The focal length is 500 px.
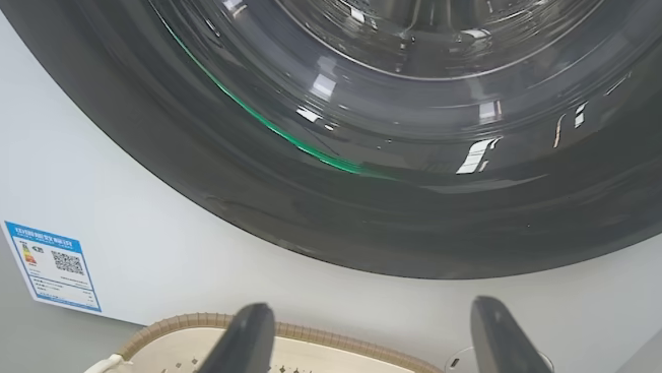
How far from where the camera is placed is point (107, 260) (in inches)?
17.95

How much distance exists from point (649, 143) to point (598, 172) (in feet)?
0.103

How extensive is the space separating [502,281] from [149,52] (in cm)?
30.0

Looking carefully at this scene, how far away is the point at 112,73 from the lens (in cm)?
30.8

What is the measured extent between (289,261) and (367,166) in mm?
134

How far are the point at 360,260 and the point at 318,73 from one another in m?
0.131

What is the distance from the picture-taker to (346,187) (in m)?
0.327

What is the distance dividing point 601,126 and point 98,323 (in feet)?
1.656

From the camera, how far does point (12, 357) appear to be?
49.4 cm

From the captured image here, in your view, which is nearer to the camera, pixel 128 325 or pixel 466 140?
pixel 466 140

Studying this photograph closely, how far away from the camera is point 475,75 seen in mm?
320

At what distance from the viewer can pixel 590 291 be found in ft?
1.242

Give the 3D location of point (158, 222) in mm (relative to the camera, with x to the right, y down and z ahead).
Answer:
(-135, 29, 414)

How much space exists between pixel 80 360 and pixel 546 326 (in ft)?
1.453

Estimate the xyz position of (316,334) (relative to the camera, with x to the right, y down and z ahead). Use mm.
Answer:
(-11, 123, 410)

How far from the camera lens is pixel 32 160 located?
0.395 metres

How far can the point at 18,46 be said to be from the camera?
0.335 meters

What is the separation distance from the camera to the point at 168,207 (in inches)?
15.80

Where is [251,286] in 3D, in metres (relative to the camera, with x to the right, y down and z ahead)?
(-0.069, 0.088, 0.446)

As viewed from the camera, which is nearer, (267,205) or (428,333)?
(267,205)

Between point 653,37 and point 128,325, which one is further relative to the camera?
point 128,325
